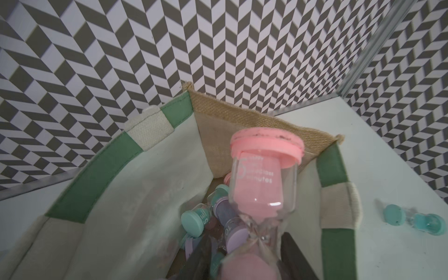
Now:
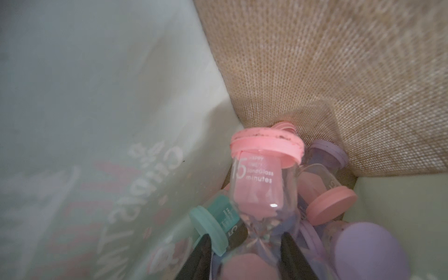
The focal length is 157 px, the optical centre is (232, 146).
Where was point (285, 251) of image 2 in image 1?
on the gripper
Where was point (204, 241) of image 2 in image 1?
on the gripper
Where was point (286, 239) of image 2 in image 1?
on the gripper
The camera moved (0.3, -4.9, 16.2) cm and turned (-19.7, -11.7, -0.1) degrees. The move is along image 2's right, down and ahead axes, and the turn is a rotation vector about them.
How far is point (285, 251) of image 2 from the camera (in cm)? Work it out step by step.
Match in image 1: it moves with the camera, so can't triangulate
Estimated depth ~ 7.7 cm
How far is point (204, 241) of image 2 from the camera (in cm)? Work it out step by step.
Match in image 1: it moves with the camera, so can't triangulate
Estimated depth ~ 8.4 cm
